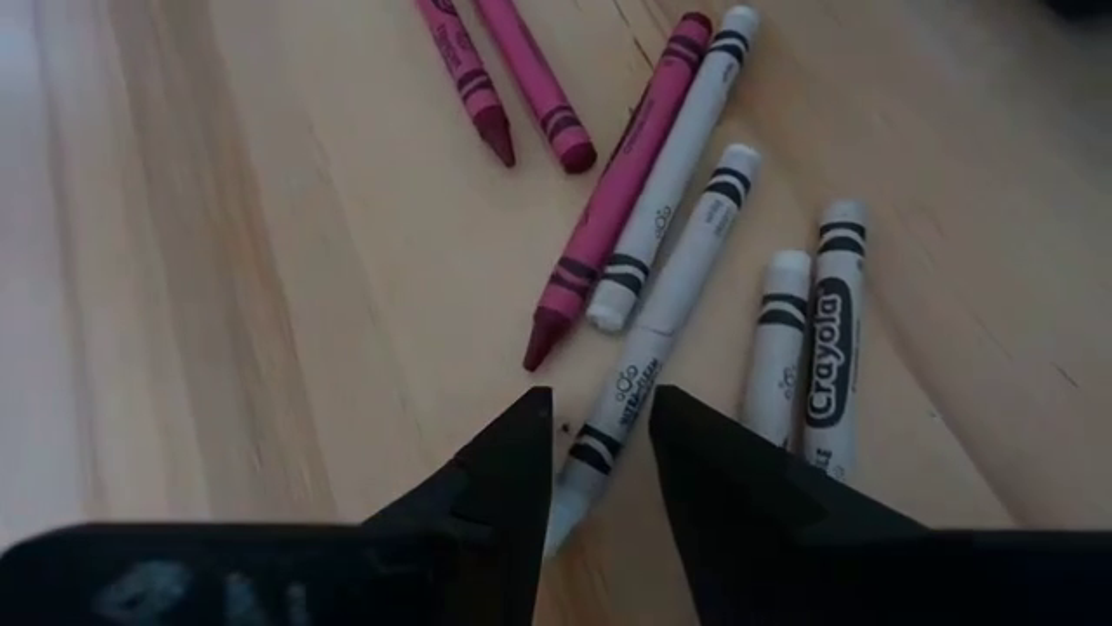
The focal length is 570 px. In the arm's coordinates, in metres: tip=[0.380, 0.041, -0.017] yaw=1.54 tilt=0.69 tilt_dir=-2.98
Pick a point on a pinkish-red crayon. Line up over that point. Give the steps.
Pinkish-red crayon: at (574, 279)
Spot straight below the gripper: (611, 416)
Offset right in the picture: about -0.005 m
Offset up in the picture: about 0.021 m
Picture right, in the arm's axes = (cos(yaw), sin(yaw)) = (cos(1.54), sin(1.54)) = (0.031, 1.000)
Picture up, in the arm's axes = (-sin(yaw), cos(yaw)) = (-1.000, 0.031)
Move = offset right * picture right + offset up * picture up = -0.005 * (0.031, 1.000) + 0.021 * (-1.000, 0.031) = (-0.021, -0.004) m
New position = tip + move = (0.380, 0.041) + (-0.021, -0.004) = (0.359, 0.037) m
Length of the move = sqrt((-0.021)^2 + (-0.004)^2) = 0.021 m
Lined up before moving (within 0.02 m)? 0.021 >= 0.02, so no
